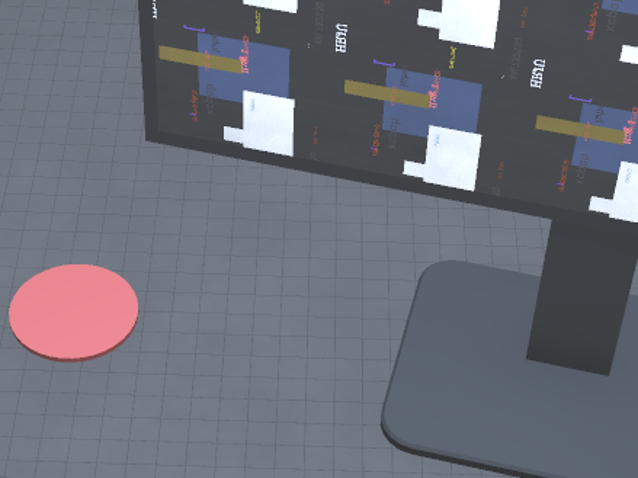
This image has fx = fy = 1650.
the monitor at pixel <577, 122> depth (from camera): 92 centimetres
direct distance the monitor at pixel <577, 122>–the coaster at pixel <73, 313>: 38 centimetres
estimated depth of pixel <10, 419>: 105 centimetres
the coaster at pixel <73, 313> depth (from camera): 111 centimetres
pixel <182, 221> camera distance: 118 centimetres
